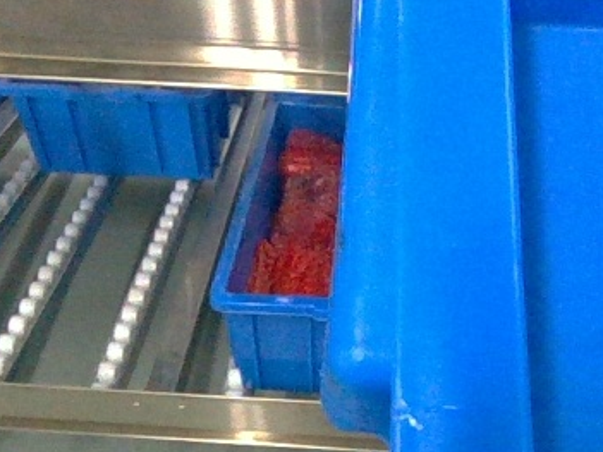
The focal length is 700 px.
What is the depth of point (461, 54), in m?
0.088
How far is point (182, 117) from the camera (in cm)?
107.3
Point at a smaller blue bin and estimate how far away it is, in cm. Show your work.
Position in the image: (86, 129)
Edges: (24, 126), (220, 135)
Size in pixels = √((220 − 24)² + (135 − 126)²) = 196 px
Actual size ≈ 30.7 cm
Distance from the camera = focal length × actual size ÷ size in pixels = 700 × 30.7 ÷ 196 = 109.6 cm
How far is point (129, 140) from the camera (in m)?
1.107
